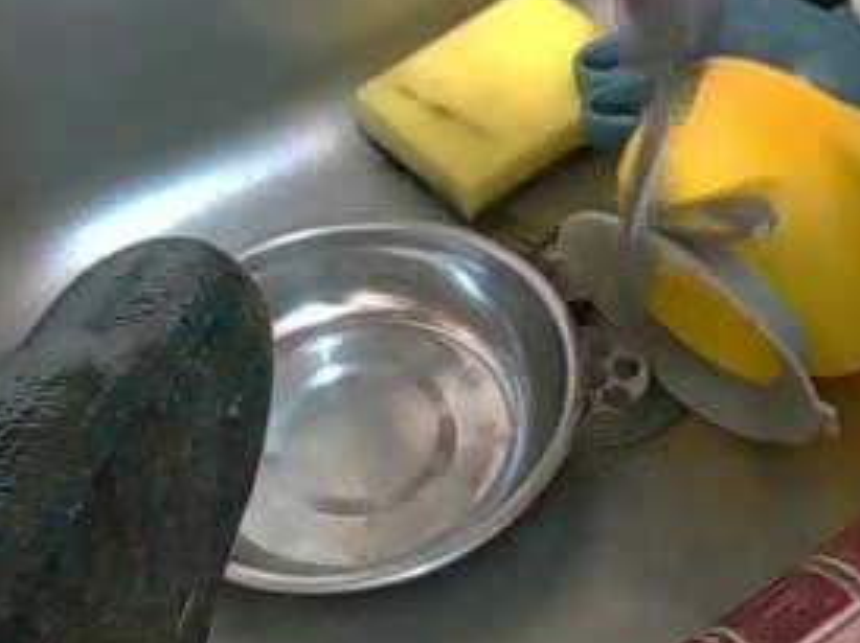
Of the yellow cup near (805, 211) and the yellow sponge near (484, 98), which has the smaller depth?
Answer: Should be the yellow cup.
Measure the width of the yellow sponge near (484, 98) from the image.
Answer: The yellow sponge near (484, 98): about 8.9 cm.
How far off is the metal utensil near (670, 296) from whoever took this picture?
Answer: Estimated at 37.5 cm.
